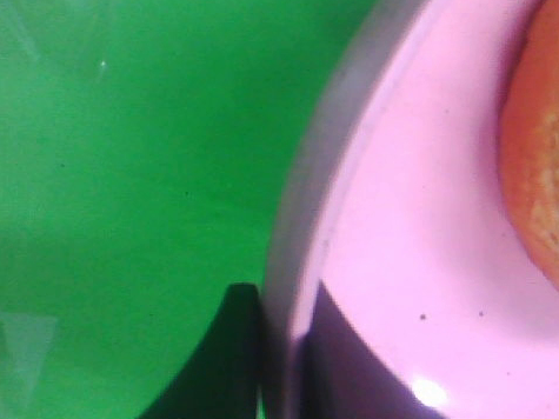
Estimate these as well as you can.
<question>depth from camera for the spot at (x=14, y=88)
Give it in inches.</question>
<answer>7 in or so.</answer>
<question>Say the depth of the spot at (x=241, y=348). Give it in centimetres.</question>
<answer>9 cm.</answer>
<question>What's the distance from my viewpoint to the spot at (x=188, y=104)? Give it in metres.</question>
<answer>Close to 0.21 m.</answer>
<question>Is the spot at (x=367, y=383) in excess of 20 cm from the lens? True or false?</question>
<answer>False</answer>
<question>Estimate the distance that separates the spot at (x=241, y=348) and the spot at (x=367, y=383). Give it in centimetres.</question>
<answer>Estimated: 2 cm.</answer>
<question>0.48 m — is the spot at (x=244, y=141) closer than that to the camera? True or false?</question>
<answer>True</answer>
